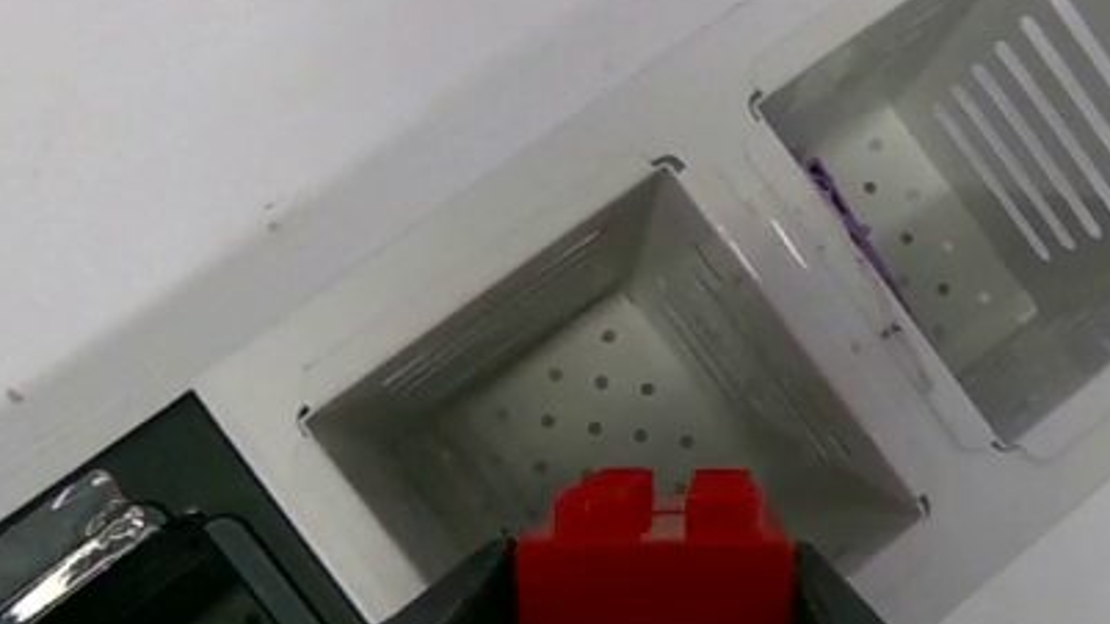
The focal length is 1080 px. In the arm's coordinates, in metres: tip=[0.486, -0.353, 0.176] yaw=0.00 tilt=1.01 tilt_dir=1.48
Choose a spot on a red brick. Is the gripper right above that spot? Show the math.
Red brick: at (655, 592)
Where the gripper would land: (649, 557)
Error right in the picture ≈ 0.000 m
Error up in the picture ≈ -0.004 m
Picture right, in the arm's axes = (cos(yaw), sin(yaw)) = (cos(0.00), sin(0.00)) = (1.000, 0.000)
Picture up, in the arm's axes = (-sin(yaw), cos(yaw)) = (0.000, 1.000)
Move = error right · picture right + error up · picture up = 0.000 · (1.000, 0.000) + (-0.004) · (0.000, 1.000) = (0.000, -0.004) m
Goal = tip + move = (0.486, -0.353) + (0.000, -0.004) = (0.486, -0.357) m
Length of the move = √(0.000² + (-0.004)²) = 0.004 m
Lined up (within 0.02 m)? 0.004 < 0.02, so yes
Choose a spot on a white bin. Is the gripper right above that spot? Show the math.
White bin: at (600, 382)
Where the gripper would land: (649, 557)
Error right in the picture ≈ -0.001 m
Error up in the picture ≈ 0.046 m
Picture right, in the arm's axes = (cos(yaw), sin(yaw)) = (cos(0.00), sin(0.00)) = (1.000, 0.000)
Picture up, in the arm's axes = (-sin(yaw), cos(yaw)) = (0.000, 1.000)
Move = error right · picture right + error up · picture up = -0.001 · (1.000, 0.000) + 0.046 · (0.000, 1.000) = (-0.001, 0.046) m
Goal = tip + move = (0.486, -0.353) + (-0.001, 0.046) = (0.485, -0.307) m
Length of the move = √((-0.001)² + 0.046²) = 0.046 m
Lined up (within 0.02 m)? 0.046 ≥ 0.02, so no
